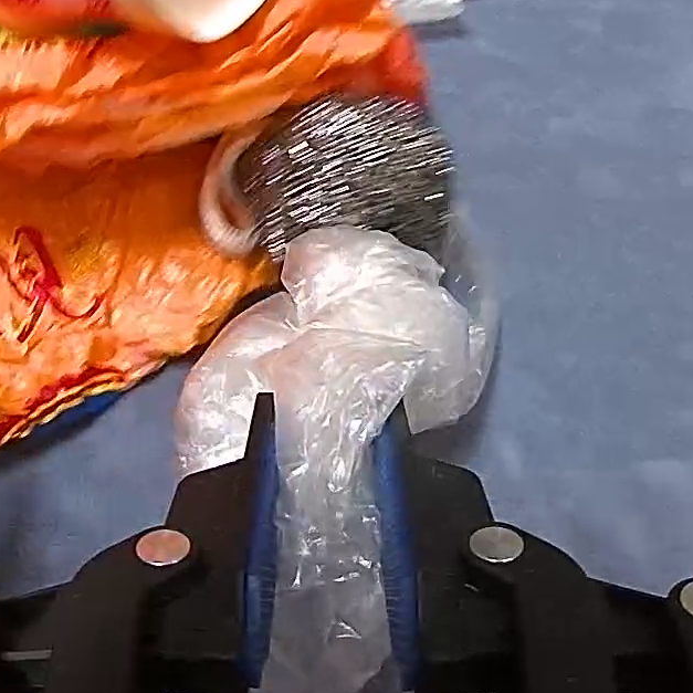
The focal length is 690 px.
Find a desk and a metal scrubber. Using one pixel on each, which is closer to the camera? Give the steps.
Desk: at (658, 190), depth ≈ 22.4 cm
Metal scrubber: at (349, 166), depth ≈ 17.0 cm
Comparison: 17.0 < 22.4
Closer: metal scrubber
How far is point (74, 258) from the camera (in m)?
0.190
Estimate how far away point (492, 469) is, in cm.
16.7
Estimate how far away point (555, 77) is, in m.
0.268
